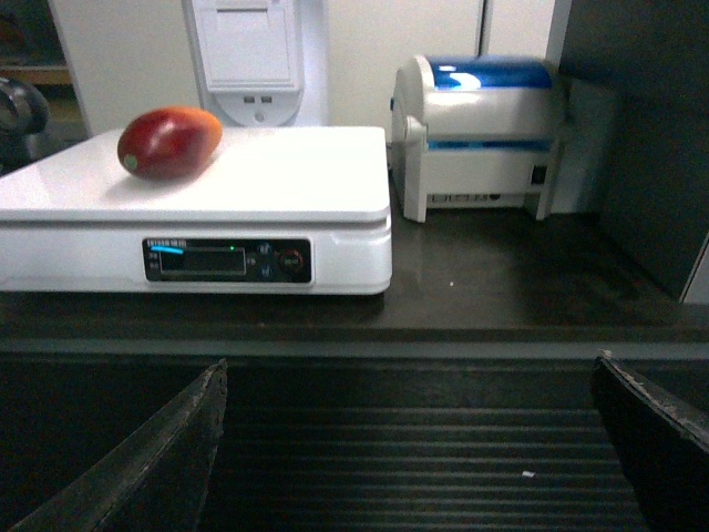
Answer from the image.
the mango observed depth - 360 mm
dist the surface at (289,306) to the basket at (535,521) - Not visible
the surface at (103,264) depth - 352 mm
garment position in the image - Not visible
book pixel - Not in frame
